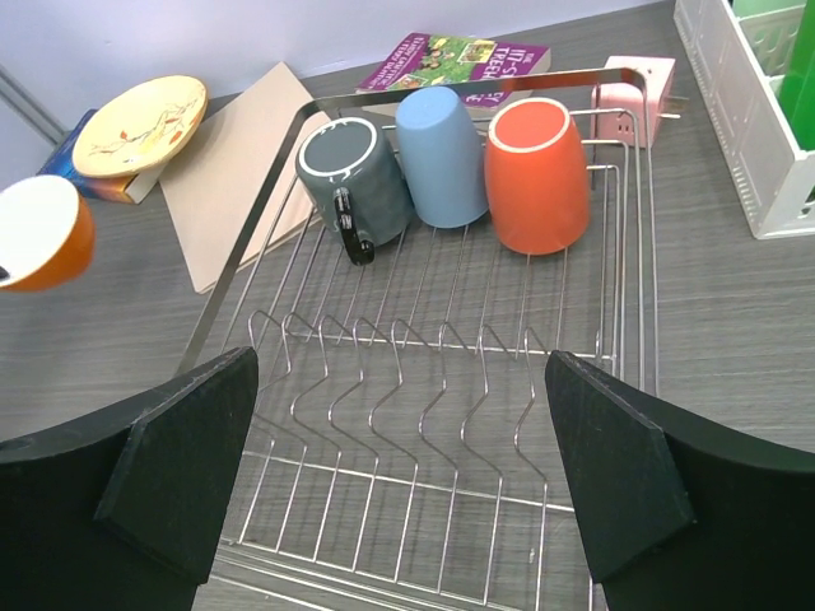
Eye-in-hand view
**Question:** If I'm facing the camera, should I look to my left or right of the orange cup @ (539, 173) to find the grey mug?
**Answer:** right

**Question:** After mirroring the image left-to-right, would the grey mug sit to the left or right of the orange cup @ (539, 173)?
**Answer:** right

